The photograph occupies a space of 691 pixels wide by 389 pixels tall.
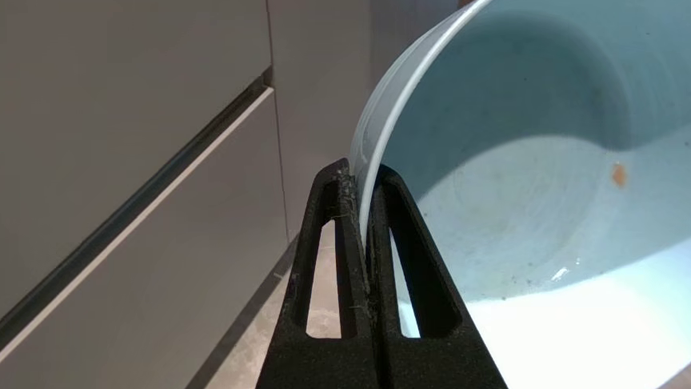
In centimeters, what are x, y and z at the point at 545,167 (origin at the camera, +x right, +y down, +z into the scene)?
(7.8, -1.0, 21.2)

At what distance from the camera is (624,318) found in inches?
7.87

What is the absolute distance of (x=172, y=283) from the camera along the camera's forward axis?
56.2 centimetres

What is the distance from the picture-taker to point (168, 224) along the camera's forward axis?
51.9cm

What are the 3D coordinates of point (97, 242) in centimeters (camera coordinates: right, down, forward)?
(-22.1, 4.3, 44.7)

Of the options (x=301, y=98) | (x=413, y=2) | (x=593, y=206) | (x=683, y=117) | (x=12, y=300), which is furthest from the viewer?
(x=413, y=2)

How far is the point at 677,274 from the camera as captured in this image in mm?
196

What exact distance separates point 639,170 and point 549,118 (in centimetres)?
4.0

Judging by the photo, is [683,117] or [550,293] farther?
[550,293]

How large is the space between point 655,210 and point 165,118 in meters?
0.39

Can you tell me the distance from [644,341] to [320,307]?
690 millimetres

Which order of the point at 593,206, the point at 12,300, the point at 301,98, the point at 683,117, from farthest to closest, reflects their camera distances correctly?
the point at 301,98 > the point at 12,300 > the point at 593,206 > the point at 683,117

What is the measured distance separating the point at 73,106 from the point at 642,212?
0.36 metres

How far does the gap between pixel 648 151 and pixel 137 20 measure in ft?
1.17

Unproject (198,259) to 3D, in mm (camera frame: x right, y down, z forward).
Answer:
(-173, 77, 598)

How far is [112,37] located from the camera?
1.246 ft

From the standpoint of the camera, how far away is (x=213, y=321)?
689mm

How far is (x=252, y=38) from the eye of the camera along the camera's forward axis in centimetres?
55.1

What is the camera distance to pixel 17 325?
1.291ft

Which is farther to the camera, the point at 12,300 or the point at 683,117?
the point at 12,300

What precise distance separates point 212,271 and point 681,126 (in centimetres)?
54.9

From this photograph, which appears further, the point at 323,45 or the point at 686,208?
the point at 323,45

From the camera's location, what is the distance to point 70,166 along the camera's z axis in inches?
15.04
